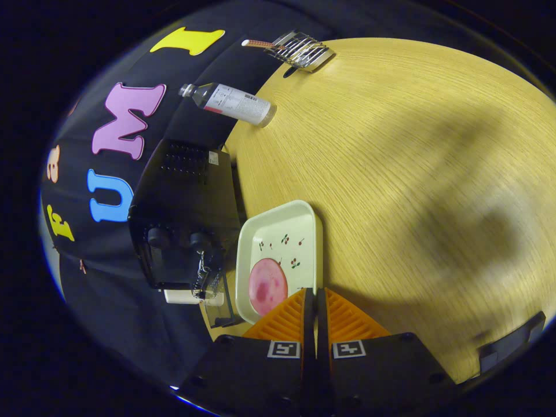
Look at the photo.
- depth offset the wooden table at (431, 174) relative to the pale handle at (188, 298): -523 millimetres
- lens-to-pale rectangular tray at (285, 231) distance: 215 millimetres
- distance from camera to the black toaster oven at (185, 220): 244 millimetres
